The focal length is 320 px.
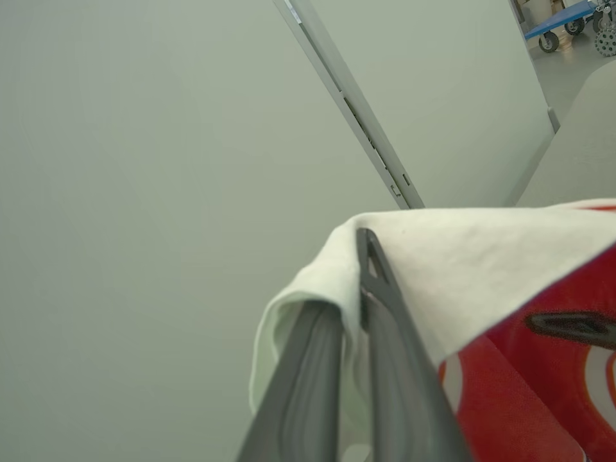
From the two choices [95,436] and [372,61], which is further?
[372,61]

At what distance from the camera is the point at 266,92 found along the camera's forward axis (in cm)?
56.8

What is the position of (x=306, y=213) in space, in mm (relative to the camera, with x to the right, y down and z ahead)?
(-2, -35, 612)

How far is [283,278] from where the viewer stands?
581 mm

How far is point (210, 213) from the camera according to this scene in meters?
0.52

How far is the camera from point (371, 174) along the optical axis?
0.70m

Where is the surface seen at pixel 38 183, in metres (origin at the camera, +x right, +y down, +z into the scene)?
(-0.323, -0.058, 0.401)

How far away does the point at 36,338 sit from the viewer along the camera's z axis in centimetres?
40.3

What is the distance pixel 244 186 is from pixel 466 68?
77.4 cm

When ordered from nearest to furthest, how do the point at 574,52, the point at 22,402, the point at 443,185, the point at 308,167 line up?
the point at 22,402
the point at 308,167
the point at 443,185
the point at 574,52

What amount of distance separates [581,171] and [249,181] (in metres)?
0.62

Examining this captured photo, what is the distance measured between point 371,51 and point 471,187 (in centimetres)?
46.6

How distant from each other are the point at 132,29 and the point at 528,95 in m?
1.21

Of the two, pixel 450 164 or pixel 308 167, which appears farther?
pixel 450 164

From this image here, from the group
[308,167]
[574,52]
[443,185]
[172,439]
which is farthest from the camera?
[574,52]

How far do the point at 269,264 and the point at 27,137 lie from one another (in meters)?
0.36

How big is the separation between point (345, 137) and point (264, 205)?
0.784 feet

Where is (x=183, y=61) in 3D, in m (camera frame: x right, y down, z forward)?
(-0.187, -0.255, 0.482)

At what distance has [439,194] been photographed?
2.626ft

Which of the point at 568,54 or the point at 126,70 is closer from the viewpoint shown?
the point at 126,70

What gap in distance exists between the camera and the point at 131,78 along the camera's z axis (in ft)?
1.47

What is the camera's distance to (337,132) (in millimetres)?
653

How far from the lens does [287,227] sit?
591 mm
